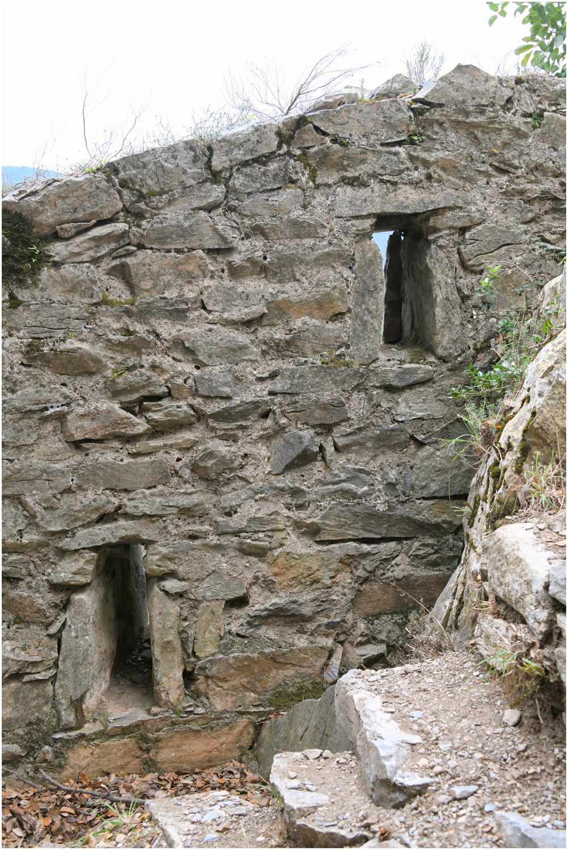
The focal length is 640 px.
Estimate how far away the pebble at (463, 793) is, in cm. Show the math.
Endpoints: (448, 792), (477, 791)
Real span ~ 7.8 cm
Apparent span = sqrt((477 - 448)**2 + (792 - 791)**2) = 29 px
Depth = focal length * real span / apparent span = 640 * 7.8 / 29 = 172.1 cm
